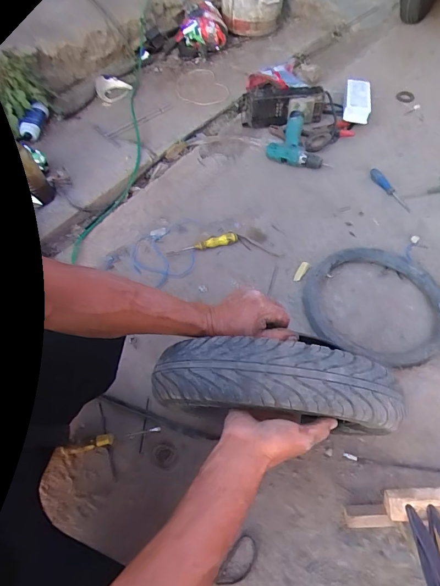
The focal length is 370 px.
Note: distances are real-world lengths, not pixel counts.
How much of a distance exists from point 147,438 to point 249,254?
0.536 meters

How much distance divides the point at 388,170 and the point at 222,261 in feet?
2.009

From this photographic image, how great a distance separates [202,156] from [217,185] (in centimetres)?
15.3

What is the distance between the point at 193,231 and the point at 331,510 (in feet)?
2.504

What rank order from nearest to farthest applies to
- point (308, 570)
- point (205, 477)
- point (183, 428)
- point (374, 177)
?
point (205, 477) → point (308, 570) → point (183, 428) → point (374, 177)

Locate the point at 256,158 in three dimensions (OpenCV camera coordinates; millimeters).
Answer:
(123, -462, 1269)

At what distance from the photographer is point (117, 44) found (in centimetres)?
161.6

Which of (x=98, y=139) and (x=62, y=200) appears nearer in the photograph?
(x=62, y=200)

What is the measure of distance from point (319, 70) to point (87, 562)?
1.671 metres

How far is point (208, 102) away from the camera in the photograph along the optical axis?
1.523 m

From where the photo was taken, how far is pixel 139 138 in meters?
1.377

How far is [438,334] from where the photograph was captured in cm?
83.1

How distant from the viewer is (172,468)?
740 mm

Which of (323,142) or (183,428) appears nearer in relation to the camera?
(183,428)

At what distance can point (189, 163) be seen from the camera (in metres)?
1.277

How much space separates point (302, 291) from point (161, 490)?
550 mm

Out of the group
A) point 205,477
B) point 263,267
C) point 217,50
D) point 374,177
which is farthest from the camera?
point 217,50

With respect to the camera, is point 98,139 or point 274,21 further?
point 274,21

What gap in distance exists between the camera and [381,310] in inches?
35.26

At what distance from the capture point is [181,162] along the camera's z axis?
127.5 cm

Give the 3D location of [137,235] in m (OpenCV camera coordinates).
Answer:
(-0.244, -0.172, 1.100)

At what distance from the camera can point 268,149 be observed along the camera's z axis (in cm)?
126.0

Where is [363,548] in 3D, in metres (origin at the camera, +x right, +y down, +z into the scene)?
(0.253, 0.451, 0.656)
